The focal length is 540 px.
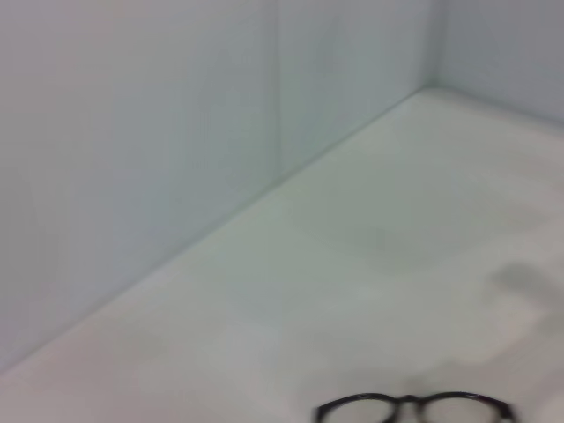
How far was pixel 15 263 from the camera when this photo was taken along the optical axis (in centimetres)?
44.0

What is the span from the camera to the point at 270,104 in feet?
1.89

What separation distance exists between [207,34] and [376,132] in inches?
13.20

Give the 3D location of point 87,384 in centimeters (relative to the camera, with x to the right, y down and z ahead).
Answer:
(-16.0, 14.5, 46.1)

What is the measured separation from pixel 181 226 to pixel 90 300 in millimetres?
115

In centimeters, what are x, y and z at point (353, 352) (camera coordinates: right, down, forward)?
(6.9, 12.3, 47.9)

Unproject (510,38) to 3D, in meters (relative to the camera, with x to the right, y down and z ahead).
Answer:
(0.311, -0.233, 0.719)

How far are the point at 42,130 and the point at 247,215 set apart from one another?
26.4 cm

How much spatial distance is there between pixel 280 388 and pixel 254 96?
0.939ft

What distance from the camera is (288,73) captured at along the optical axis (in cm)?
57.3

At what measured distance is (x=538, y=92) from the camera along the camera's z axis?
73.0cm

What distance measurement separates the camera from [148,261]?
0.55 metres

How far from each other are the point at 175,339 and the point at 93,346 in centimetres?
7.4

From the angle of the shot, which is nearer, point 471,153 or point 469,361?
point 469,361

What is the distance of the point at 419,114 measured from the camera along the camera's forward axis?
0.77m

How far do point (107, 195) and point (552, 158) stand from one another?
54.0cm

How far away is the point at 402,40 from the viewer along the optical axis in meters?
0.70

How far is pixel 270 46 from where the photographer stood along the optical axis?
53.5 cm

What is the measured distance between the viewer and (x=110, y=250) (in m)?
0.51

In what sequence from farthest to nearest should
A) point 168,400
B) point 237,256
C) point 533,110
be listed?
point 533,110
point 237,256
point 168,400

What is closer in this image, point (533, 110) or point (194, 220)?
point (194, 220)

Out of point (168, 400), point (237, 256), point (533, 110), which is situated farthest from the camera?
point (533, 110)
